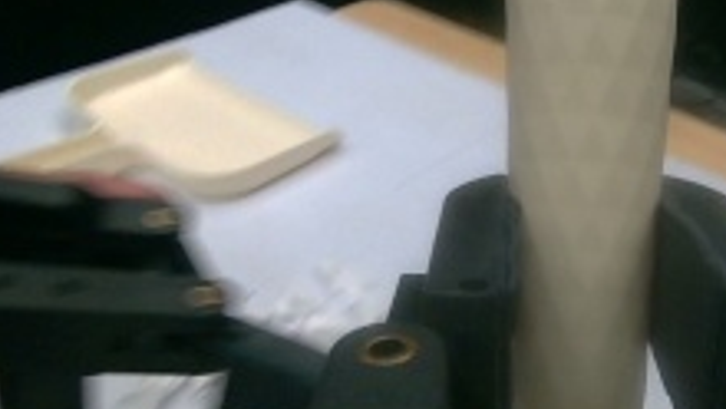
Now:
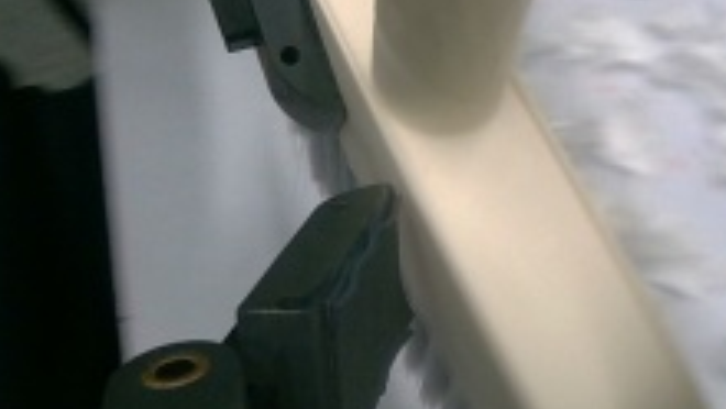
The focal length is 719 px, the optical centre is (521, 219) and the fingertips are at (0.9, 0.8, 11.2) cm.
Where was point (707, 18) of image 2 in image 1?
[318, 286]
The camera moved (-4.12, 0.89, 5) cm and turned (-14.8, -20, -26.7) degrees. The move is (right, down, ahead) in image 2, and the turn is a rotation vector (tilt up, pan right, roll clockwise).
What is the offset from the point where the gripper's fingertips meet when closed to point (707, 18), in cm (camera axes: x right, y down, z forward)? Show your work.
In image 1: (318, 286)
Lens distortion: small
Without the rotation = (318, 286) rotated by (14.8, 20, 26.7) degrees = (600, 65)
Parallax in x = 600 − 707 = -107 px
Pixels from centre = 600 − 521 = 79 px
Depth = (focal length × move right − pixels from centre × move ahead) ÷ parallax = (719 × (-4.12) − 79 × 5) ÷ (-107) = (-2962.28 − 395) ÷ (-107) = -3357.28 ÷ (-107) = 31.4 cm
Right of the camera = (x − centre x) × depth ÷ focal length = (707 − 521) × 31.4 ÷ 719 = 8.1 cm
Down from the camera = (y − centre y) × depth ÷ focal length = (18 − 219) × 31.4 ÷ 719 = -8.8 cm
Offset = (right, down, depth) − fingertips = (8.1, -8.8, 31.4) − (0.9, 0.8, 11.2) = (7.2, -9.6, 20.2) cm
Between the fingers? no
